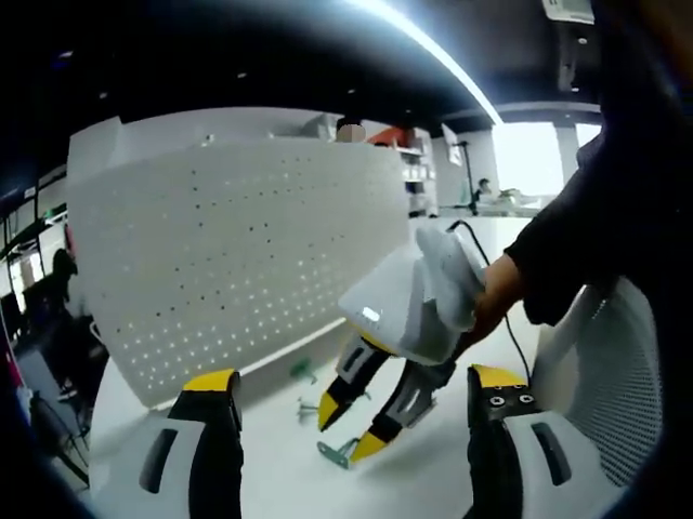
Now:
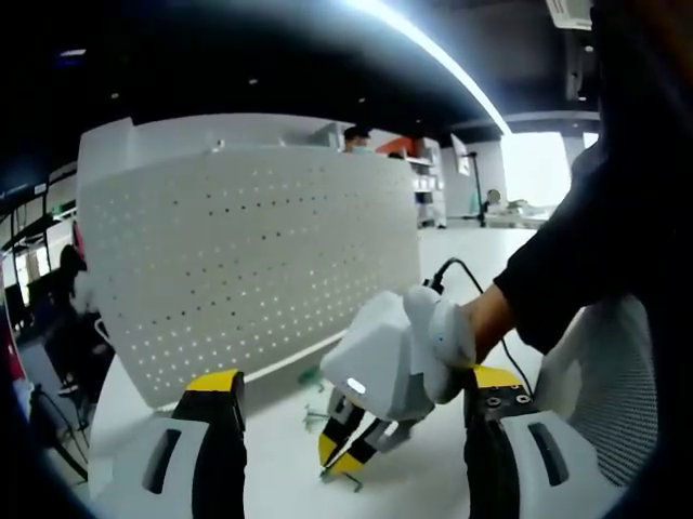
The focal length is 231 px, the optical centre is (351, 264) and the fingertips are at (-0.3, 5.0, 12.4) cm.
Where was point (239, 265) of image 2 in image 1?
[228, 258]
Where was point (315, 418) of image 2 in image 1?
[309, 411]
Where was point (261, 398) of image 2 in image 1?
[256, 391]
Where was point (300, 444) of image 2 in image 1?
[295, 437]
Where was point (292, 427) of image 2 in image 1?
[287, 420]
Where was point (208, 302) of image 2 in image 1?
[197, 296]
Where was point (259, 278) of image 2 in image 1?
[248, 271]
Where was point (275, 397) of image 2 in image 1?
[269, 389]
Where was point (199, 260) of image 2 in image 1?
[188, 254]
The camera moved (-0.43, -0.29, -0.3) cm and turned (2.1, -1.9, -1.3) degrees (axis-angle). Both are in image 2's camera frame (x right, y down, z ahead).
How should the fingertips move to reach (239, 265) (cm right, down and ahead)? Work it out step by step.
In image 1: (228, 258)
Lens distortion: small
With the camera's turn undone = (228, 258) rotated by (-2.1, 1.9, 1.3) degrees = (238, 264)
Parallax in x = 238 - 239 = -1 px, too small to triangulate
Depth ~ 31.8 cm
Right of the camera ~ -16.7 cm
Down from the camera ~ 0.1 cm
From the fingertips = (right, down, depth) - fingertips = (-16.7, 0.1, 31.8) - (-0.3, 5.0, 12.4) = (-16.4, -4.9, 19.4) cm
Is that point where the fingertips would close? no
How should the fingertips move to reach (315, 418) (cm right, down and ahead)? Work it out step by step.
In image 1: (309, 411)
Lens distortion: too large to triangulate
Depth ~ 25.5 cm
Right of the camera ~ -4.7 cm
Down from the camera ~ 20.6 cm
From the fingertips = (right, down, depth) - fingertips = (-4.7, 20.6, 25.5) - (-0.3, 5.0, 12.4) = (-4.4, 15.6, 13.1) cm
Is that point where the fingertips would close? no
